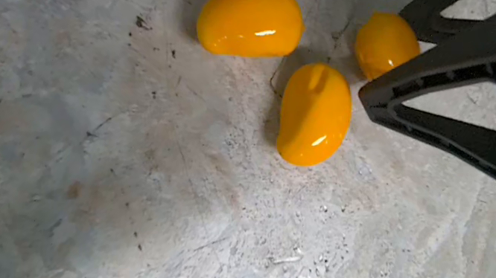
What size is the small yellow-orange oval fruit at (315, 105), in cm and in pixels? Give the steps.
Actual size ≈ 3.6 cm
Opposite edges: (310, 166), (320, 64)
Apparent size = √((320 − 310)² + (166 − 64)²) = 102 px
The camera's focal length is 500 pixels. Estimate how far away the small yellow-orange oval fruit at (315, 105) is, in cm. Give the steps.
Distance from the camera = focal length × actual size / apparent size = 500 × 3.6 / 102 = 17.6 cm
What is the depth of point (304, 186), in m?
0.203
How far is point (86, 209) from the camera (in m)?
0.162
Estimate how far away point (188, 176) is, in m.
0.180
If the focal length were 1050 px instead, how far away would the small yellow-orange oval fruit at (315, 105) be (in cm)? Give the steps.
Distance from the camera = focal length × actual size / apparent size = 1050 × 3.6 / 102 = 37.1 cm
